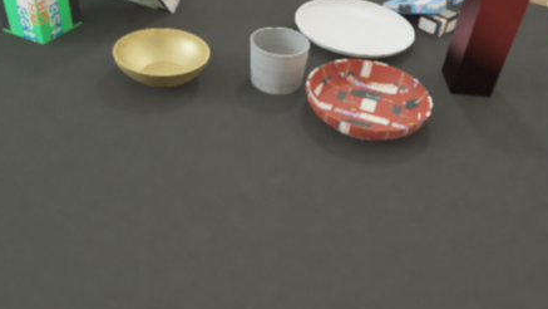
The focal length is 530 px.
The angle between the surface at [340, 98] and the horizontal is 0 deg.
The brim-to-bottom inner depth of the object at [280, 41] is 3 cm.
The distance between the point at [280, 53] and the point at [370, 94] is 10 cm.
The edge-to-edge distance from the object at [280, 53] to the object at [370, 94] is 1 cm.
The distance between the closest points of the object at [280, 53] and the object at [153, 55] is 4 cm.
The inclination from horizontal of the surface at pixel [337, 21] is 0 deg.
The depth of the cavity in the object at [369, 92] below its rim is 2 cm.
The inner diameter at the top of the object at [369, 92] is 11 cm.
